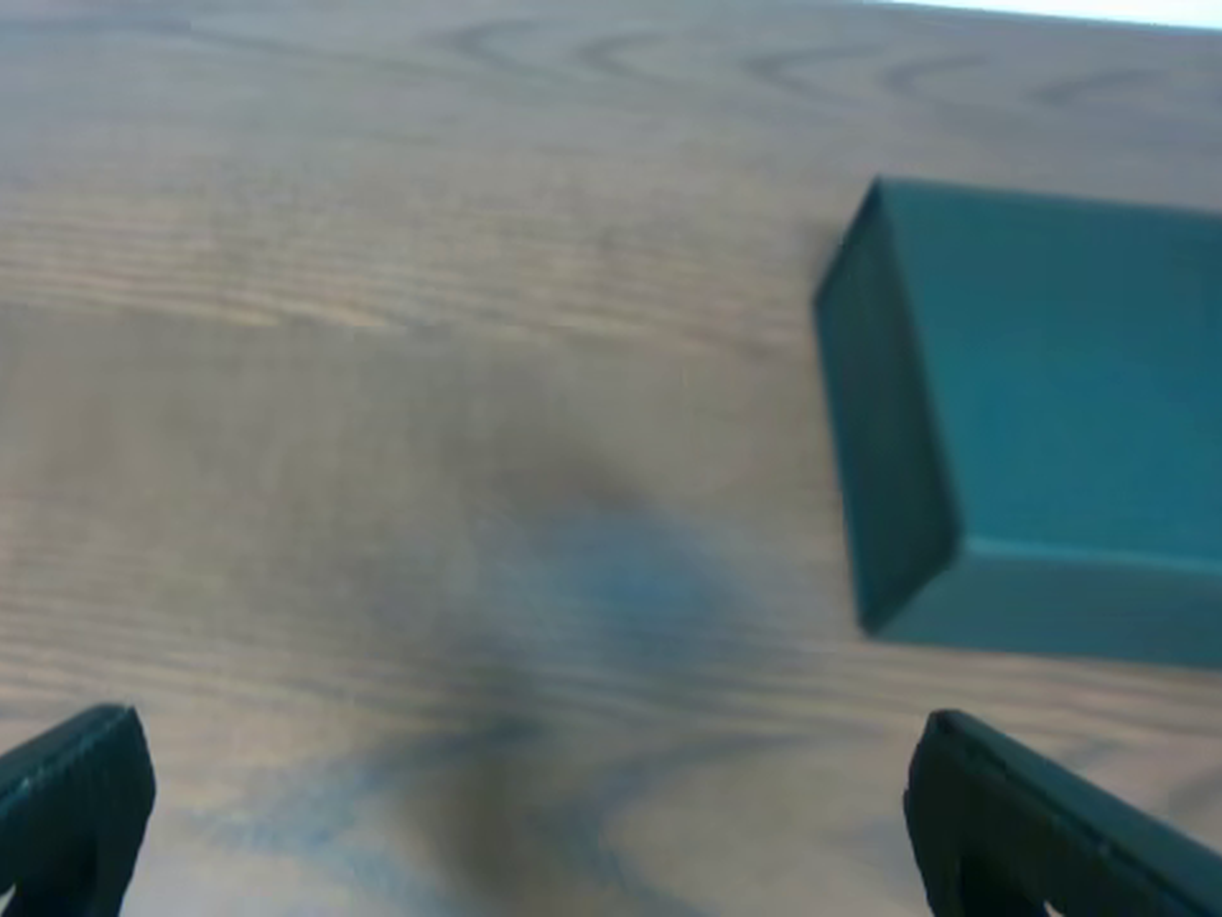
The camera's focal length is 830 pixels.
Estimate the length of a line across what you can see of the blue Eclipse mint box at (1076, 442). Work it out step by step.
True size ≈ 18.7 cm
Endpoints: (1058, 652), (1098, 203)
Size in pixels = √((1098 − 1058)² + (652 − 203)²) = 451 px
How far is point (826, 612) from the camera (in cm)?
32.8
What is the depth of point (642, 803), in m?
0.285
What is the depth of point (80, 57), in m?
0.489
